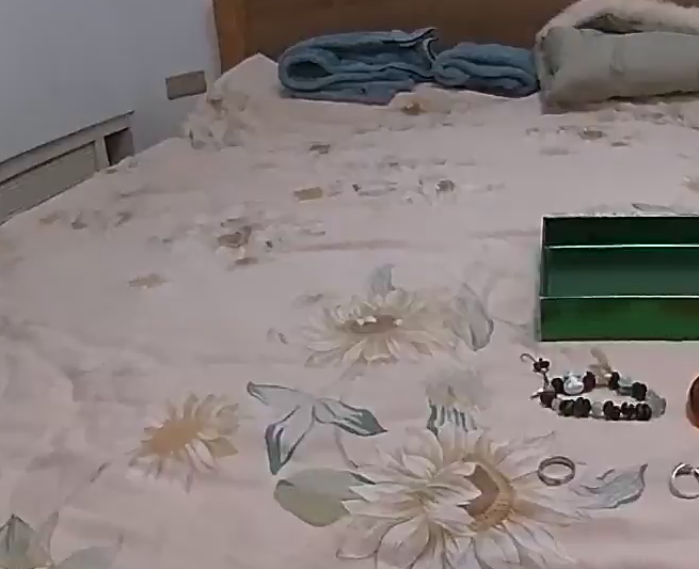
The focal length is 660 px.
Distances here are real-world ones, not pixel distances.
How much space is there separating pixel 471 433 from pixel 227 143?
4.595 ft

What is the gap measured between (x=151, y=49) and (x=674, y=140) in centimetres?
189.2

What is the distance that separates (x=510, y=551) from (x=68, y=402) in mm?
376

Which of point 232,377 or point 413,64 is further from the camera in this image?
point 413,64

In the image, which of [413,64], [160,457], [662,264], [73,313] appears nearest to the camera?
[160,457]

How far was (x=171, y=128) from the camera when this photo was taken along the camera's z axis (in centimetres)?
240.1

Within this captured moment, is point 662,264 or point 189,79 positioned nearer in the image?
point 662,264

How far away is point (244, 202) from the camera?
3.370 ft

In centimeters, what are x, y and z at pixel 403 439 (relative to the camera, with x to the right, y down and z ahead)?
(3.1, 9.0, 37.6)

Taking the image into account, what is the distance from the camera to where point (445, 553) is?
0.939 ft

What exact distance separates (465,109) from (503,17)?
0.494m

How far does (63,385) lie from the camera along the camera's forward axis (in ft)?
1.734

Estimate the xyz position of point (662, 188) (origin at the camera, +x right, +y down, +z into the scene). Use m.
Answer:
(0.414, -0.142, 0.813)

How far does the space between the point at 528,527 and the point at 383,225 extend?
52.5cm

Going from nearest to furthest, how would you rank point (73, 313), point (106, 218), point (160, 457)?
point (160, 457) < point (73, 313) < point (106, 218)

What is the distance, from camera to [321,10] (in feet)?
6.599

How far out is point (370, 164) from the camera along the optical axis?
1.133m

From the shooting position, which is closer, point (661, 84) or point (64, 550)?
point (64, 550)

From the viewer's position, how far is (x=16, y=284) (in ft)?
2.805

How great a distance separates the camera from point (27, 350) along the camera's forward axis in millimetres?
622

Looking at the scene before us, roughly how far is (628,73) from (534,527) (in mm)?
1343

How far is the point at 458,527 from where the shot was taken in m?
0.300

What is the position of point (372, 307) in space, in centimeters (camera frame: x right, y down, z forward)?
(2.0, 2.0, 55.9)
